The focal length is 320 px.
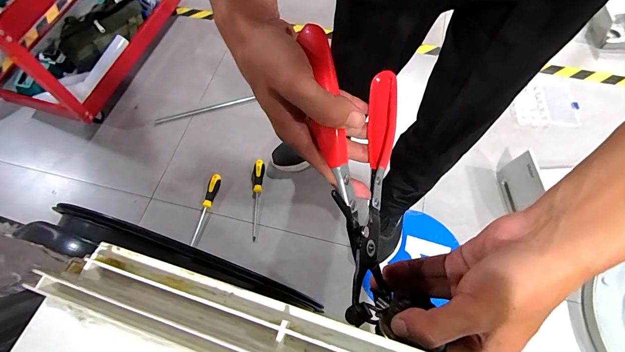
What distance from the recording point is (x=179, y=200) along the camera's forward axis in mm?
969

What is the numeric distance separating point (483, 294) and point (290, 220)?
768 millimetres

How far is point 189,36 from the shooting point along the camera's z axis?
1.498 meters

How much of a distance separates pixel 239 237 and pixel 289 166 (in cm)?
27.2

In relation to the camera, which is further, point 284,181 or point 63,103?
point 63,103

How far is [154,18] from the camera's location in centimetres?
136.3

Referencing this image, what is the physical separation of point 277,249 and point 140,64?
1.045 metres

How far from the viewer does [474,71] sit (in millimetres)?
443

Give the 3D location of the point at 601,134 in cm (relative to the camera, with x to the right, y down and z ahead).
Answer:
(99.8, -14.3, 110.9)

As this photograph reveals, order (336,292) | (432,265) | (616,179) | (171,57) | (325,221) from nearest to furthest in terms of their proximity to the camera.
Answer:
1. (616,179)
2. (432,265)
3. (336,292)
4. (325,221)
5. (171,57)

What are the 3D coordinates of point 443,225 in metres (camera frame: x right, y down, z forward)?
(0.383, 0.144, 0.937)

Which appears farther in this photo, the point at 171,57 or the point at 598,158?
the point at 171,57

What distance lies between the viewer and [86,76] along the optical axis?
1122mm

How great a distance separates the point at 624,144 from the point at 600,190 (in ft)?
0.107

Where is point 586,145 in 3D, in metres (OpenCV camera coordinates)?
(0.929, -0.104, 1.089)

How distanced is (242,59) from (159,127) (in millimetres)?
1080

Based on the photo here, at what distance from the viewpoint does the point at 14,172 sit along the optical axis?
959 mm

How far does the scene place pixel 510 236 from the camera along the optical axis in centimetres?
20.6

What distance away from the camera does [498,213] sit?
38.16 inches

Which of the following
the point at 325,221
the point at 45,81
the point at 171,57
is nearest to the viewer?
the point at 325,221

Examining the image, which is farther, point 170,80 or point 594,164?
point 170,80

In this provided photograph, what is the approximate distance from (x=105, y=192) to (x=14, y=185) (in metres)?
0.266

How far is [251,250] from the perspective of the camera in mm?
892
